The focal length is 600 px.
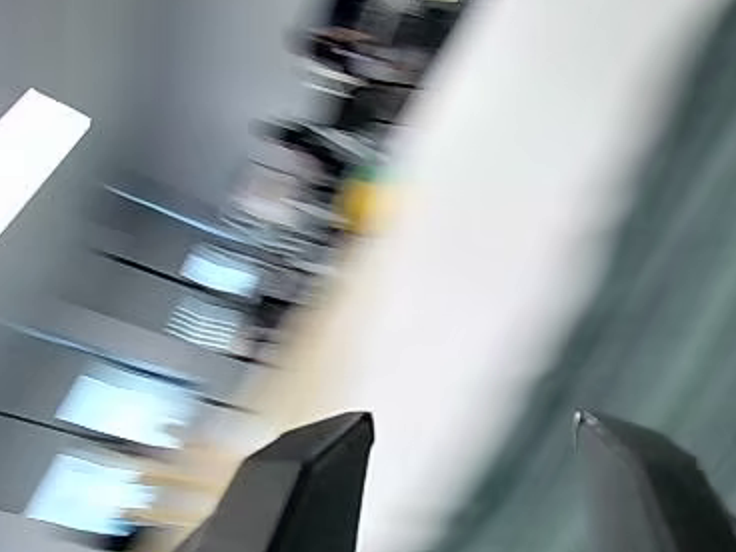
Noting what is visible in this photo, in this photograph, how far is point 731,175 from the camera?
9.91 inches

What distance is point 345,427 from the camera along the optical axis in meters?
0.087

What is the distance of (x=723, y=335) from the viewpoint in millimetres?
209

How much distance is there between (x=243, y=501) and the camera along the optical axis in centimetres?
6.9

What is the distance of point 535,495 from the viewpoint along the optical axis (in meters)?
0.277

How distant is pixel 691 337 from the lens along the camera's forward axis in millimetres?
227

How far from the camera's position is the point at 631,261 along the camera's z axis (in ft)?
0.970

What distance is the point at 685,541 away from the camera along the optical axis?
0.056m

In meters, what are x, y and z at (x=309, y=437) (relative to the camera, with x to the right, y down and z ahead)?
(-0.008, 0.022, 0.082)

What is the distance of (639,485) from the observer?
0.065m
